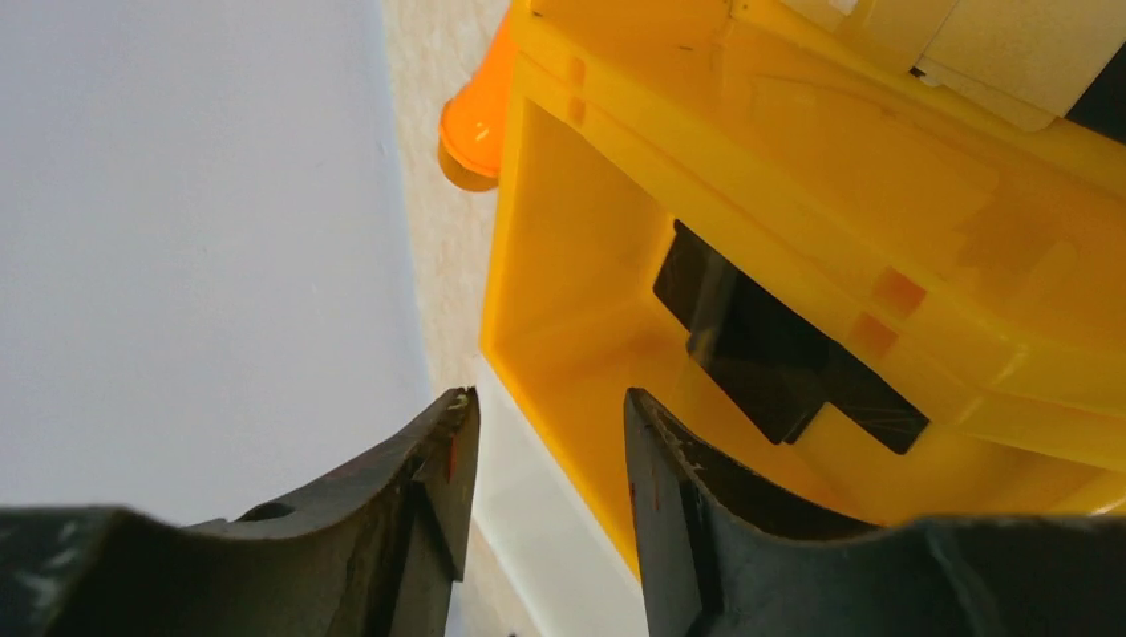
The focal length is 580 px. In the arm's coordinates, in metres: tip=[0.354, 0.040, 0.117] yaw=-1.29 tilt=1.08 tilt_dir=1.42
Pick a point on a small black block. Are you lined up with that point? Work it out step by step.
Small black block: at (770, 345)
Where the gripper would land, going straight down: (788, 318)
Offset right in the image ≈ -0.005 m
Offset up in the image ≈ -0.013 m
Image right, in the arm's axes = (cos(yaw), sin(yaw)) = (cos(-1.29), sin(-1.29)) = (0.277, -0.961)
Image up, in the arm's axes = (-sin(yaw), cos(yaw)) = (0.961, 0.277)
Move = offset right × image right + offset up × image up = -0.005 × (0.277, -0.961) + (-0.013) × (0.961, 0.277) = (-0.014, 0.001) m
Target = tip + move = (0.354, 0.040) + (-0.014, 0.001) = (0.340, 0.041) m
Length of the move = √((-0.014)² + 0.001²) = 0.014 m
Lined up (within 0.02 m)? 0.014 < 0.02, so yes
